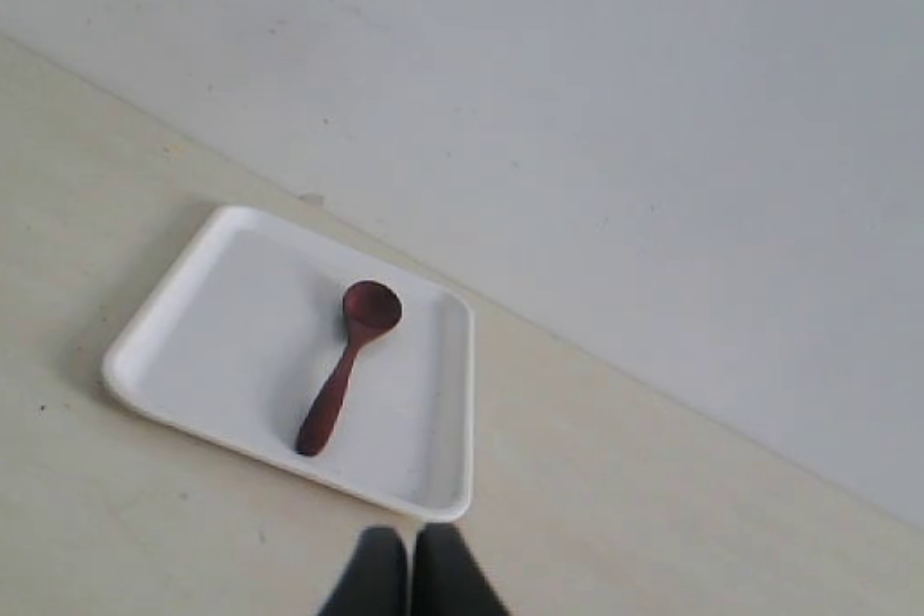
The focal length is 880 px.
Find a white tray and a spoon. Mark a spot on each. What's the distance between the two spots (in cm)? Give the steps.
White tray: at (225, 358), depth: about 48.8 cm
Spoon: at (372, 308), depth: about 57.4 cm
Difference in the image plane: about 8.3 cm
Depth difference = 57.4 - 48.8 = 8.6 cm
Total distance = sqrt(difference in the image plane^2 + depth difference^2) = sqrt(8.3^2 + 8.6^2) = 12.0 cm
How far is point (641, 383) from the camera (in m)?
0.687
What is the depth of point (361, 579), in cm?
9.8
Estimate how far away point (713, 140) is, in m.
0.597
